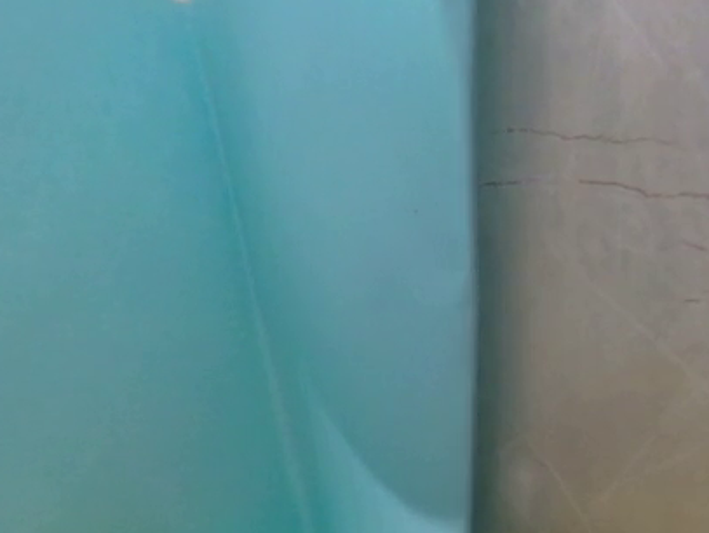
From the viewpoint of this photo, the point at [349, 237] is 11.0 cm away.
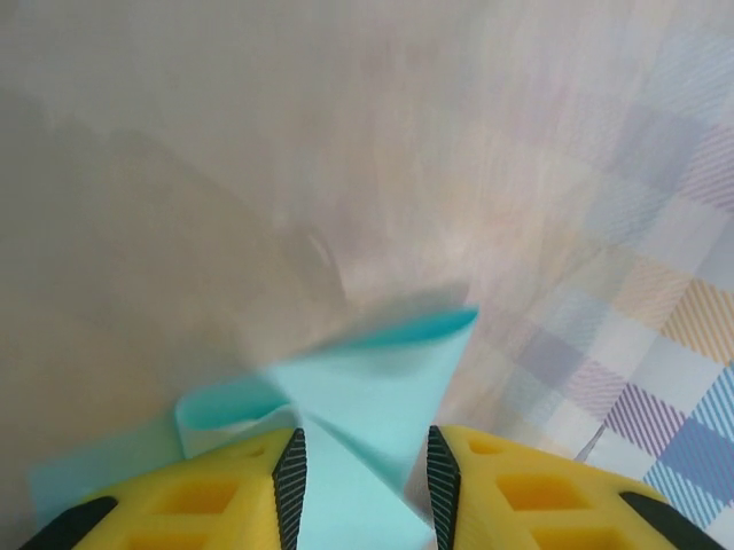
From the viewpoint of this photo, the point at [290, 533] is 8.0 cm away.
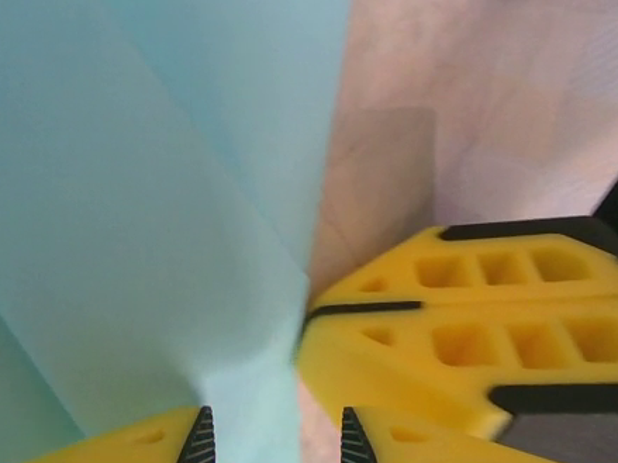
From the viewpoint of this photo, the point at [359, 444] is 7.8 cm away.
